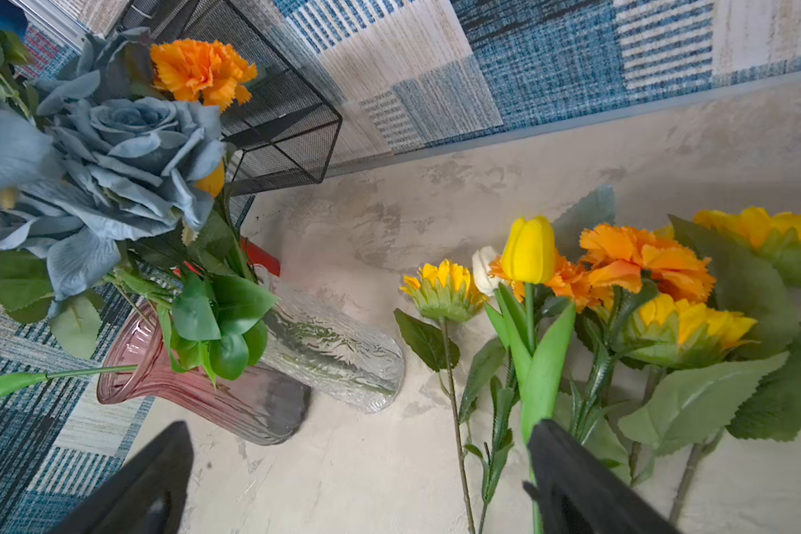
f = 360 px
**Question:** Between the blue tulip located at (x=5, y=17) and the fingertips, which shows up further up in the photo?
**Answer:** the blue tulip located at (x=5, y=17)

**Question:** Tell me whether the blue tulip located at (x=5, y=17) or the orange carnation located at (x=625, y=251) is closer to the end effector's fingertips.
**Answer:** the orange carnation

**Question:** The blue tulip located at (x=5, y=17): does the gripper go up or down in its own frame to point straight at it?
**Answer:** up

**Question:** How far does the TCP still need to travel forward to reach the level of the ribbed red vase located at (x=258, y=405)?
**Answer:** 23.4 centimeters

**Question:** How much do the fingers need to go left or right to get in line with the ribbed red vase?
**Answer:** left 12.3 centimeters

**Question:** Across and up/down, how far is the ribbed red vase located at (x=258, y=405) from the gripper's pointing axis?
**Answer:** left 12.3 centimeters / down 26.2 centimeters

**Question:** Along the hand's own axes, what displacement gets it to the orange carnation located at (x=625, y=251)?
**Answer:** right 16.9 centimeters / down 2.2 centimeters / forward 14.4 centimeters

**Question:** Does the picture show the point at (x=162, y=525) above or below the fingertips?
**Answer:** below

